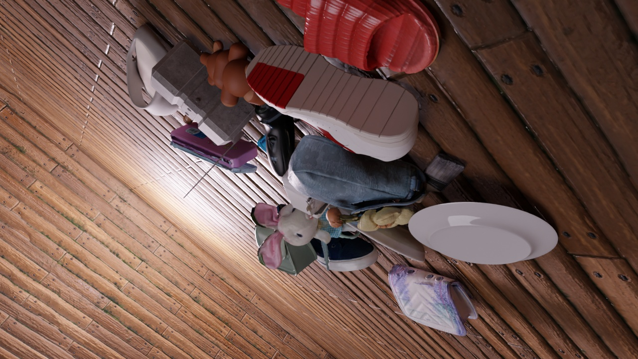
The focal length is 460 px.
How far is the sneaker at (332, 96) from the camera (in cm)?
58.6
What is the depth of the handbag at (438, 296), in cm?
92.0
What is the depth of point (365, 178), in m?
0.59
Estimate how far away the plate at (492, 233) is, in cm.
61.5
